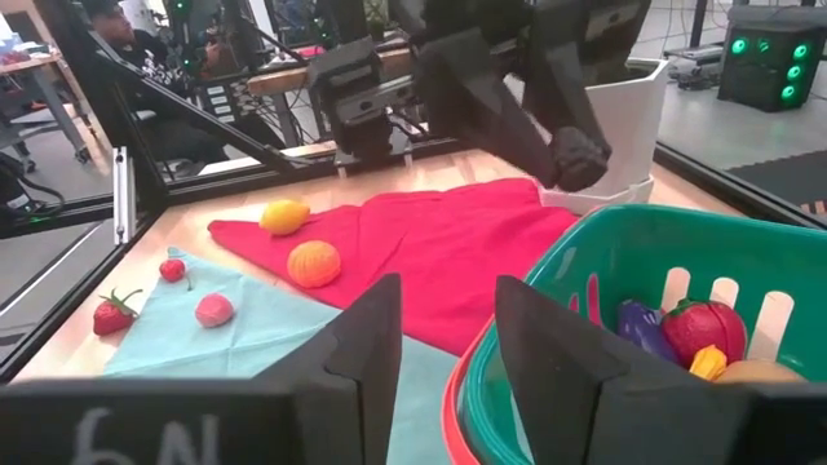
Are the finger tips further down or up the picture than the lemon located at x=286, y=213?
down
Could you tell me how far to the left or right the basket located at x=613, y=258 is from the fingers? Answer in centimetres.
12.9 centimetres to the right
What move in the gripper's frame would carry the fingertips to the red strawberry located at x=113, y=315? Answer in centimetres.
30.0 centimetres to the left, 16.4 centimetres down, 25.1 centimetres forward
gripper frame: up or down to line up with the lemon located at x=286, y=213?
down
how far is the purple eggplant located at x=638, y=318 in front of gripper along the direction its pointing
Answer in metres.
0.143 metres
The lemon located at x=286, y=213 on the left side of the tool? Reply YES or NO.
YES
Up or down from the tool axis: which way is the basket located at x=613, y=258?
down
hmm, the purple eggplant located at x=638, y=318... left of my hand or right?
right
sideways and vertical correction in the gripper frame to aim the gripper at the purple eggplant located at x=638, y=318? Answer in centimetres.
14.0 centimetres to the right, 9.7 centimetres down
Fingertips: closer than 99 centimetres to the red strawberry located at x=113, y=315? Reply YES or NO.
YES
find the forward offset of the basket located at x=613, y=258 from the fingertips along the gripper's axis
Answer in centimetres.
16.9 centimetres
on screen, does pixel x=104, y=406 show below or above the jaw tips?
below
